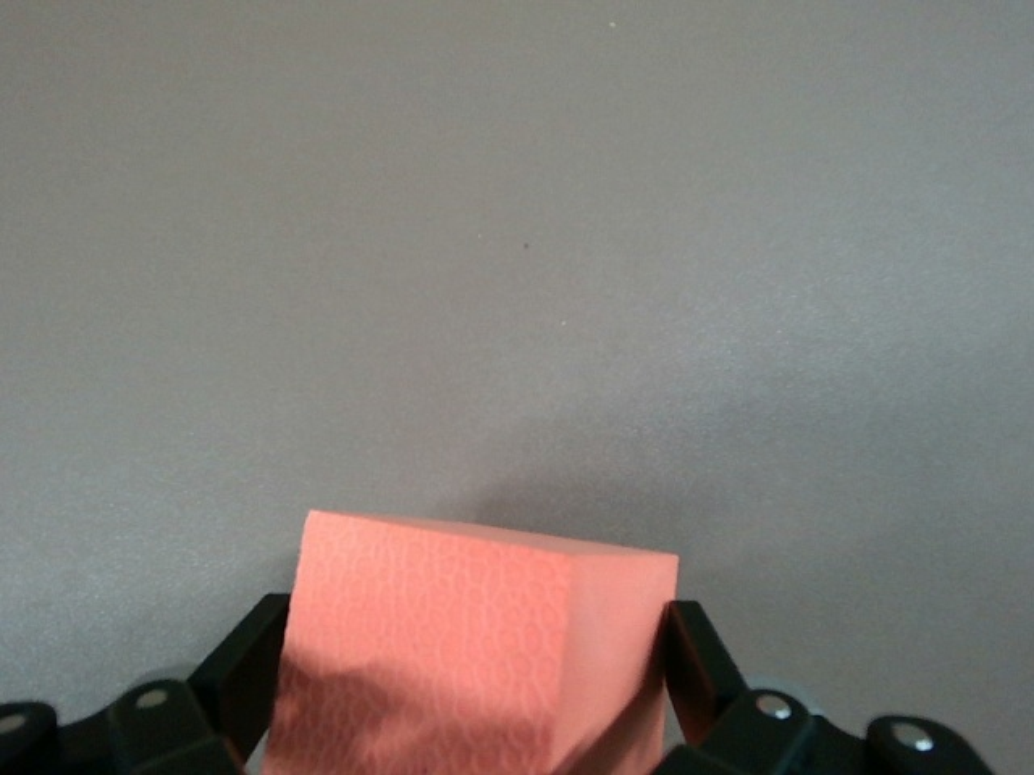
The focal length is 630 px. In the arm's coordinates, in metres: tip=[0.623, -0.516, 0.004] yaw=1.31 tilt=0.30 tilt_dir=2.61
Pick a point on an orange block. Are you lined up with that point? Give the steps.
Orange block: pixel (454, 646)
Spot straight below the gripper: (482, 631)
Offset right in the picture: about -0.005 m
Offset up in the picture: about 0.008 m, ignoring height (the point only appears below the landing spot because of the viewpoint)
Picture right, in the arm's axes = (cos(yaw), sin(yaw)) = (cos(1.31), sin(1.31)) = (0.258, 0.966)
Picture up, in the arm's axes = (-sin(yaw), cos(yaw)) = (-0.966, 0.258)
Move = offset right * picture right + offset up * picture up = -0.005 * (0.258, 0.966) + 0.008 * (-0.966, 0.258) = (-0.009, -0.003) m
New position = tip + move = (0.623, -0.516) + (-0.009, -0.003) = (0.614, -0.519) m
Length of the move = sqrt((-0.009)^2 + (-0.003)^2) = 0.009 m
Lined up (within 0.02 m)? 0.009 < 0.02, so yes
